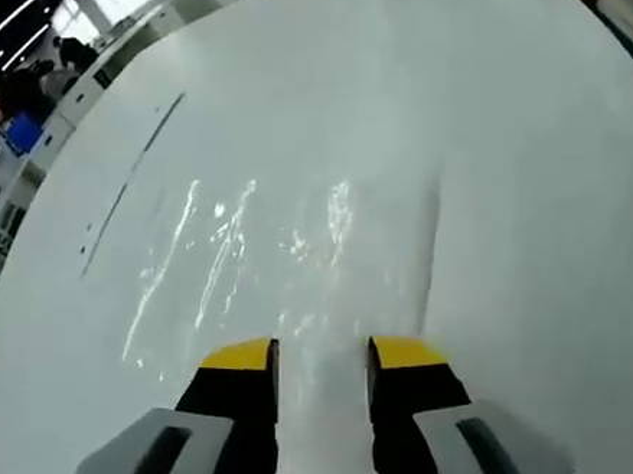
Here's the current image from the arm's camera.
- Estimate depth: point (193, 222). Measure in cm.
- It's 24.0 centimetres away.
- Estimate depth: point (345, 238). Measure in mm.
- I'd estimate 181 millimetres.
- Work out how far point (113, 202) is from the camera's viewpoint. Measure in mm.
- The depth is 322 millimetres.
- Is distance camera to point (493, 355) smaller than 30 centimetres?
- yes
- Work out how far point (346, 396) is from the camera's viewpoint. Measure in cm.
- Maybe 13.9 centimetres.
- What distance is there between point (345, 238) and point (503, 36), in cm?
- Around 25.4 centimetres.
